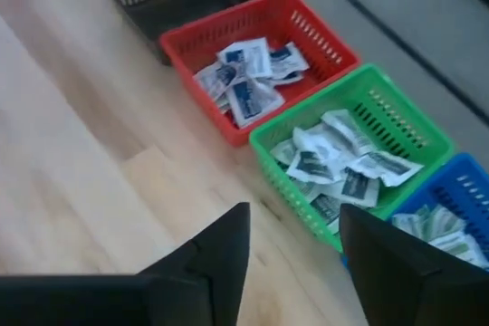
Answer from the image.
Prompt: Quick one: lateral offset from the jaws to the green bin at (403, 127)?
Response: 121 millimetres to the right, roughly.

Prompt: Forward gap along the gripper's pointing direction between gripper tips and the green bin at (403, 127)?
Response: It's 184 millimetres.

